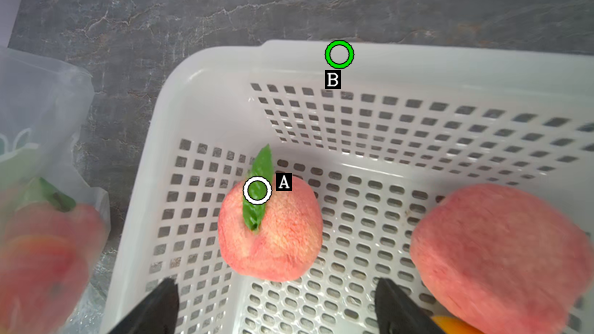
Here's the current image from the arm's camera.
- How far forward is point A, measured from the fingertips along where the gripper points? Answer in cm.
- around 6.3 cm
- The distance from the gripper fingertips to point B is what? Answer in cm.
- around 9.9 cm
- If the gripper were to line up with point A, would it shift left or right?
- left
